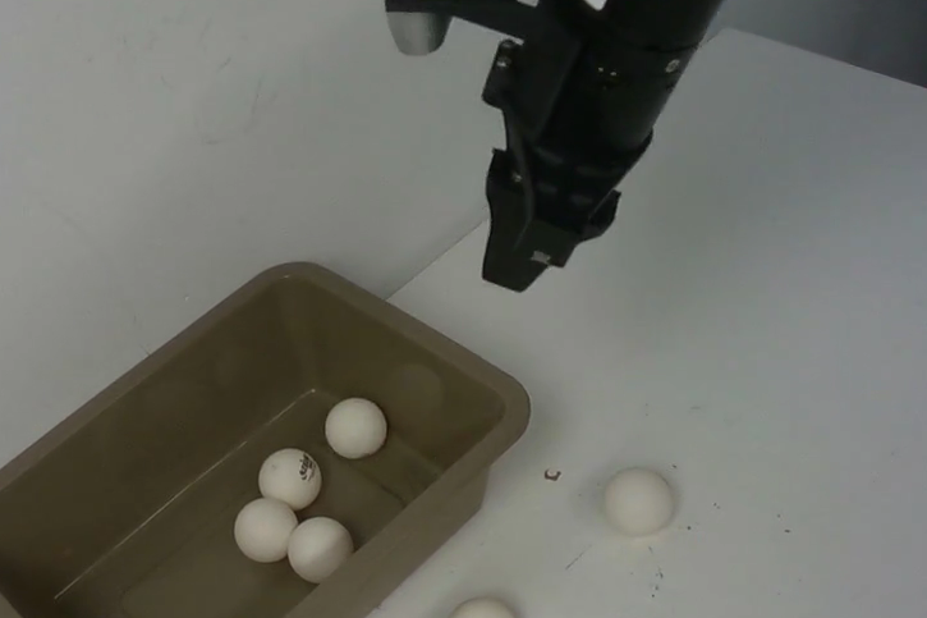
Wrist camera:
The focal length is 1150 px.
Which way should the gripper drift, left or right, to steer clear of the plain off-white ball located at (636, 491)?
left
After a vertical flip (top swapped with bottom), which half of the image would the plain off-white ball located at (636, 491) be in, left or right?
right
